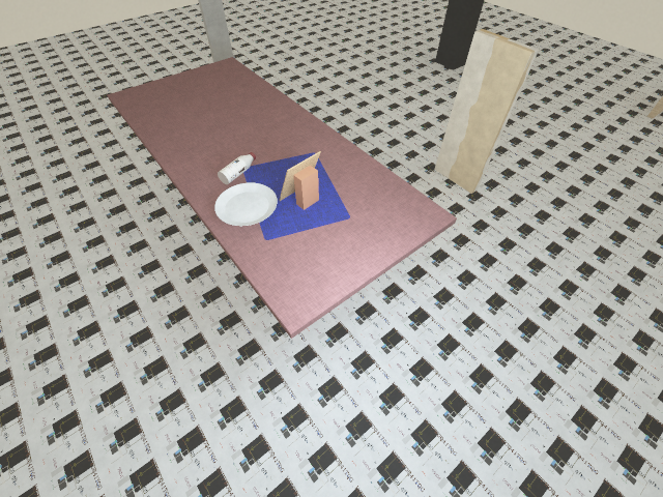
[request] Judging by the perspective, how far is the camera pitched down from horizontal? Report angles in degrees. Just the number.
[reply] 52
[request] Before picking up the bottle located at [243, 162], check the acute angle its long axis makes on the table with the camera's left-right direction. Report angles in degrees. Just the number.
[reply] 56
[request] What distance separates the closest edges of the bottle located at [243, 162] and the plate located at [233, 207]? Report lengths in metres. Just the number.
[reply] 0.03
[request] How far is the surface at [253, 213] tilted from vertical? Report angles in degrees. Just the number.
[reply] 89
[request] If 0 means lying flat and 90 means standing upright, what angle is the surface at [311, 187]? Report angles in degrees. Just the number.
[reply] 90
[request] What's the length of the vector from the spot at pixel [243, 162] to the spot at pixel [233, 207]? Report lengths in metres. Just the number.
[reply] 0.19
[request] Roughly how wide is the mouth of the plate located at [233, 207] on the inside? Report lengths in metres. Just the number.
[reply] 0.20
